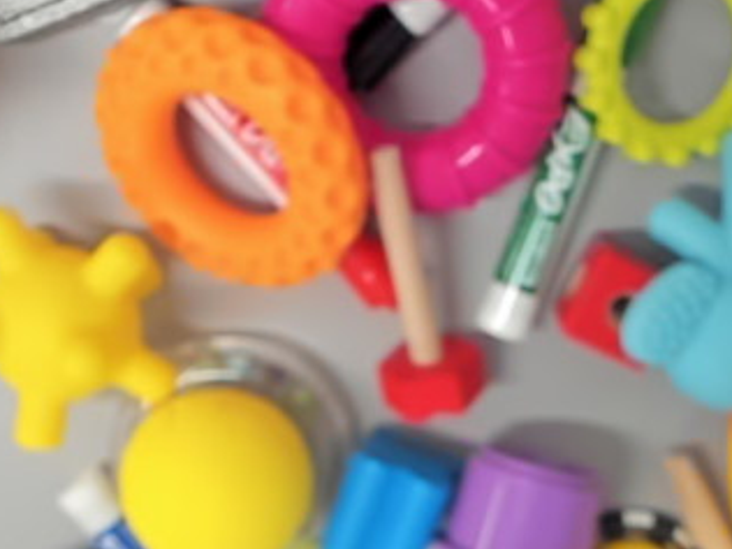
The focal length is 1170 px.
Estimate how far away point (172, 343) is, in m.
0.412
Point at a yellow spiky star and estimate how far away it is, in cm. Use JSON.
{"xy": [56, 320], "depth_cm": 35.5}
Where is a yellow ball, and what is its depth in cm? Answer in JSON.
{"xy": [214, 478], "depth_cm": 36.5}
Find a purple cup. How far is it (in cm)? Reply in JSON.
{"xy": [524, 517], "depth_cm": 38.6}
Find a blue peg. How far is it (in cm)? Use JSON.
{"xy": [390, 508], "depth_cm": 39.7}
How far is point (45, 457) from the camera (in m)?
0.422
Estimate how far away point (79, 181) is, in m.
0.392
